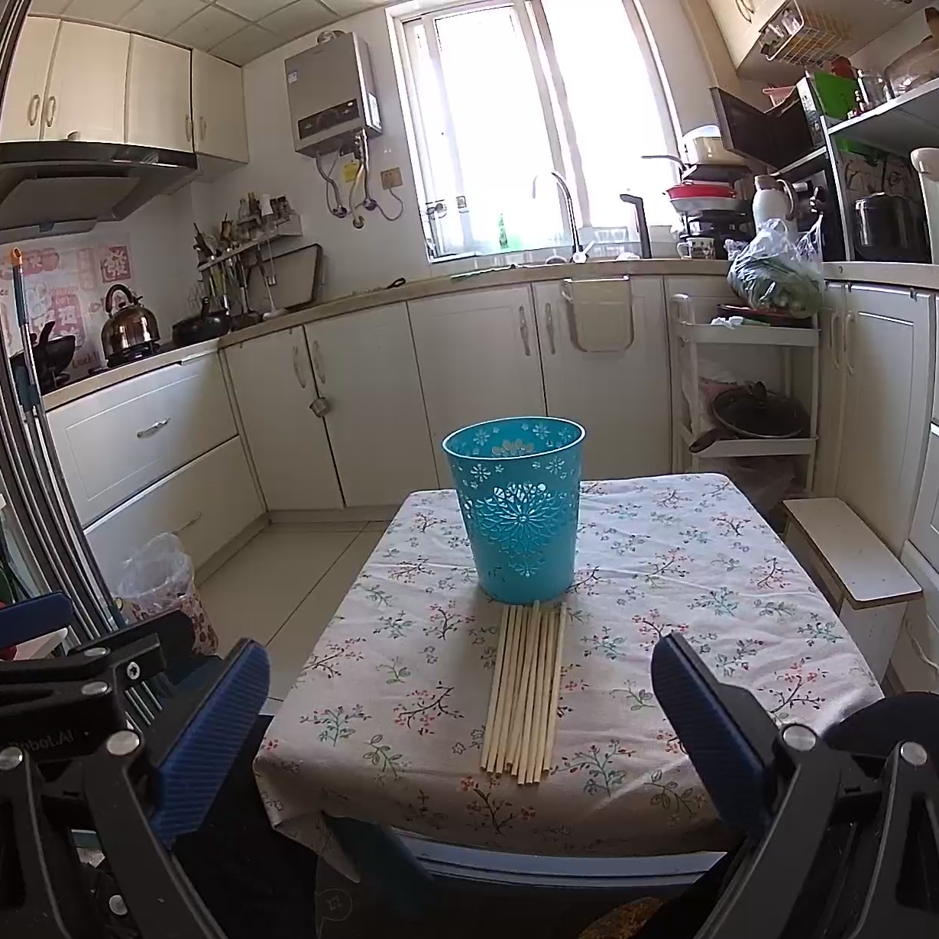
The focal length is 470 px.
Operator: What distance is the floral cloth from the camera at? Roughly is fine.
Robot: Approximately 33 centimeters
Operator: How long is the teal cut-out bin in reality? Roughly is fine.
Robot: Approximately 19 centimeters
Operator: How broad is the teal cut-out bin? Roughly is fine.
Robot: Approximately 11 centimeters
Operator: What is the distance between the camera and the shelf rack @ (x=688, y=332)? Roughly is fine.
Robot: Approximately 92 centimeters
